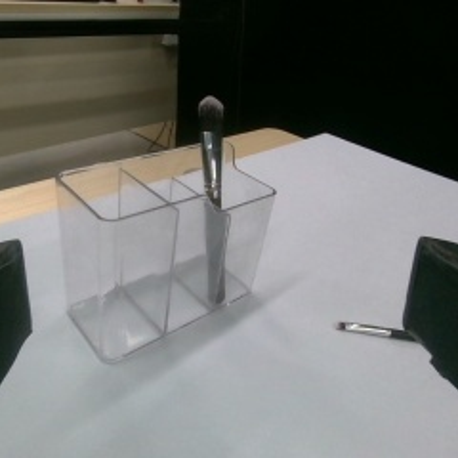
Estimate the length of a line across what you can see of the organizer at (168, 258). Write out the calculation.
Actual size ≈ 14.0 cm
Opposite edges: (66, 279), (258, 181)
Apparent size = √((258 − 66)² + (279 − 181)²) = 216 px
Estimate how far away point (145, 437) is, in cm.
21.0
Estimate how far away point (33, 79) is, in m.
1.405
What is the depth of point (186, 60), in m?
1.334
